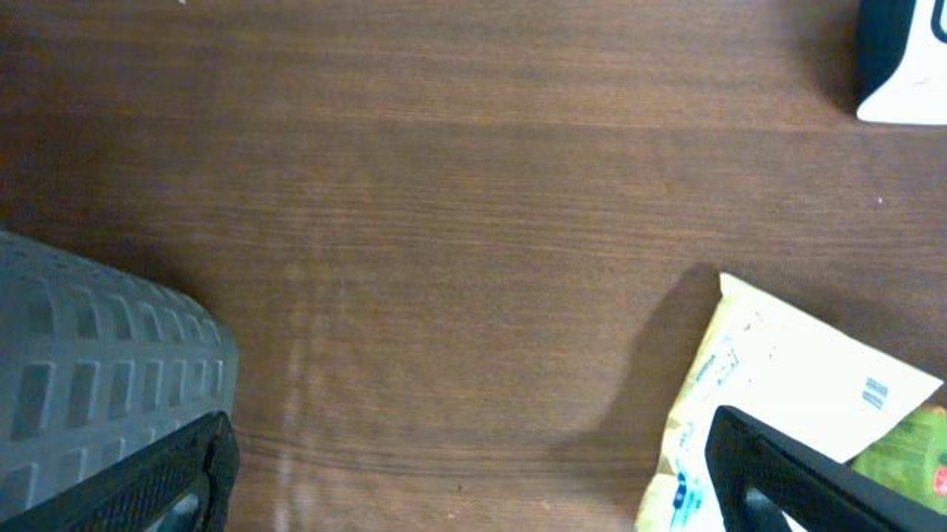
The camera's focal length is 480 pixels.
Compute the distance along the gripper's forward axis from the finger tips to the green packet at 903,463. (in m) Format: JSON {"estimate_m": 0.135}
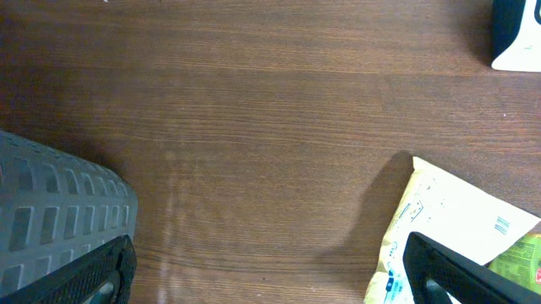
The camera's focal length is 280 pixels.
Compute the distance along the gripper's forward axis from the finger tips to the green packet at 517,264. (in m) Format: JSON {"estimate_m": 0.136}
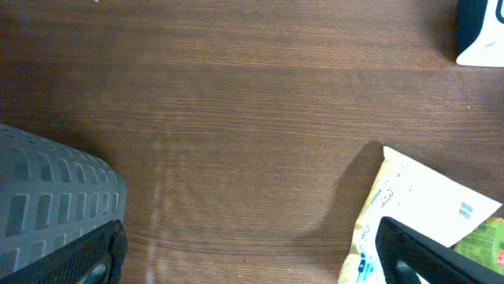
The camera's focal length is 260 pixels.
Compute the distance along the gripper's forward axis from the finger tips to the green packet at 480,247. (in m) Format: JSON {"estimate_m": 0.135}
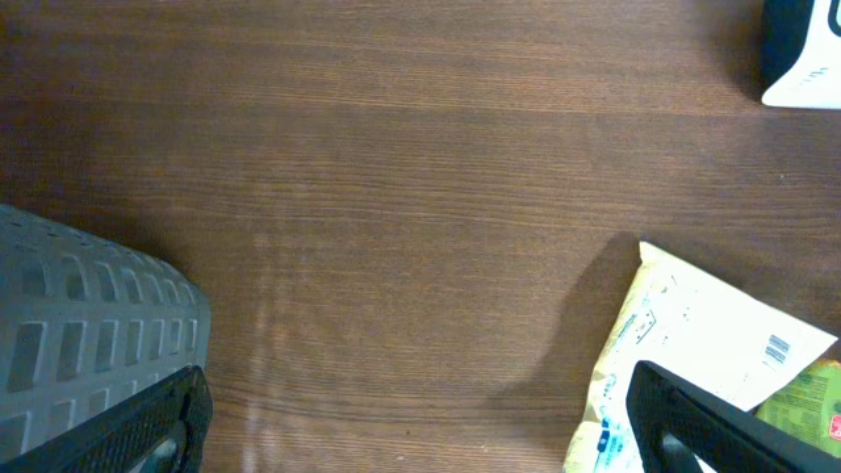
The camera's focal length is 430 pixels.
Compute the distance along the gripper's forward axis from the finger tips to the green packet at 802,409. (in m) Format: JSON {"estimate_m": 0.136}
